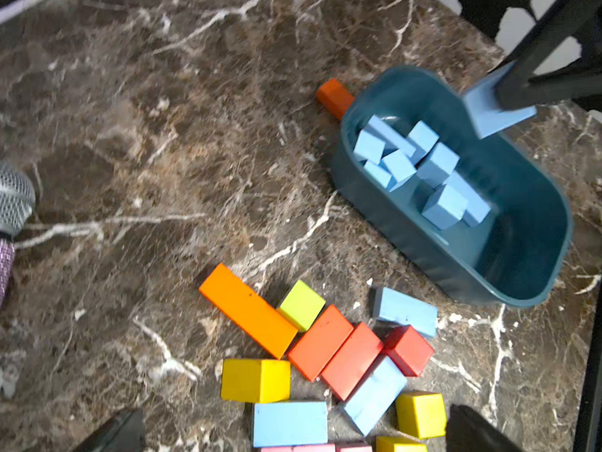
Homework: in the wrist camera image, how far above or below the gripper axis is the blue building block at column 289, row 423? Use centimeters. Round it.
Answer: 14 down
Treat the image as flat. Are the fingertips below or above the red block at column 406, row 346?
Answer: below
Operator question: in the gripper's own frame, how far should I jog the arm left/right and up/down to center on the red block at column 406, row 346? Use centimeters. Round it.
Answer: 10 to the right / 11 down
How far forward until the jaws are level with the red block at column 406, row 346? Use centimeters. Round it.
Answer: 14
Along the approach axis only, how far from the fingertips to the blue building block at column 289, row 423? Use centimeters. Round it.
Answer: 10
